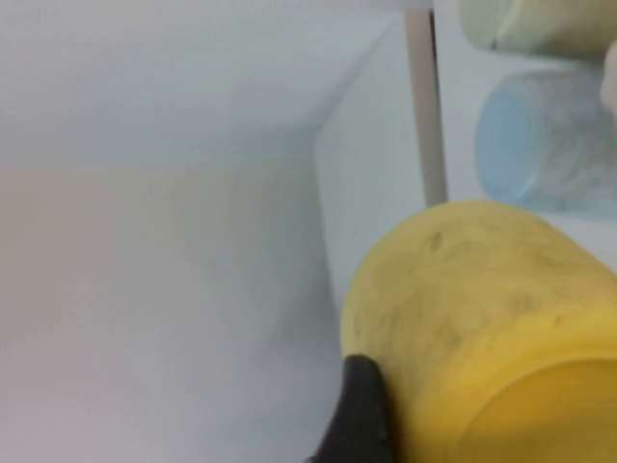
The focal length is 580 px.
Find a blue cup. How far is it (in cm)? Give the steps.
Location: (546, 139)
Edge pixels: (545, 71), (545, 211)
Size in the image = 211 - 71 = 140 px
Physical size: about 5.7 cm
Distance from the camera = focal length * physical size / size in the image = 580 * 5.7 / 140 = 23.6 cm
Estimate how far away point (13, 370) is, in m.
1.06
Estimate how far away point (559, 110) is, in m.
0.23
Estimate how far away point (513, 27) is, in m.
0.25
